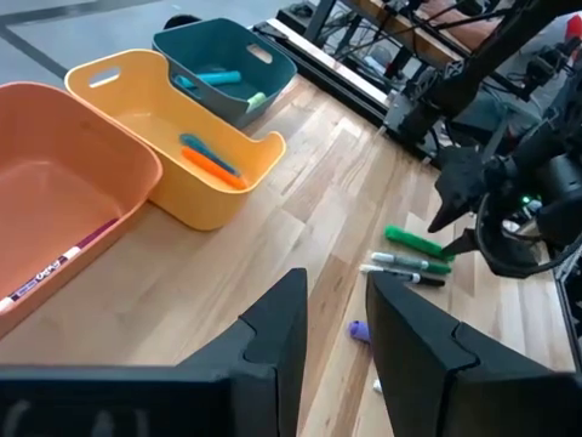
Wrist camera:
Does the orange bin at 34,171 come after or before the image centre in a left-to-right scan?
before
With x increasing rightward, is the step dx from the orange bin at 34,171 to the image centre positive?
yes
